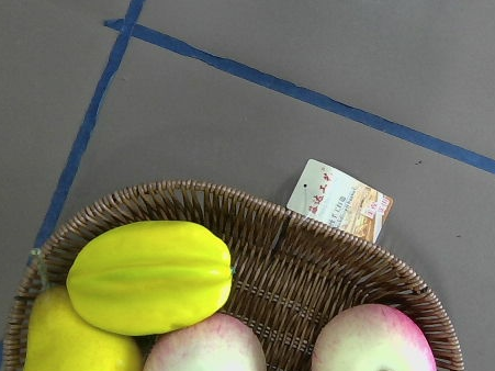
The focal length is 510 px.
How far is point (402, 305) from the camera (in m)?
0.367
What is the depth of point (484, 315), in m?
0.393
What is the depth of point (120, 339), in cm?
31.4
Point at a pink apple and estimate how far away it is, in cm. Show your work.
Position in the image: (373, 364)
Edge pixels: (312, 367), (435, 367)
Apparent span = 435 - 312 = 123 px
Real span ≈ 7.8 cm
Depth = focal length × real span / apparent span = 510 × 7.8 / 123 = 32.3 cm
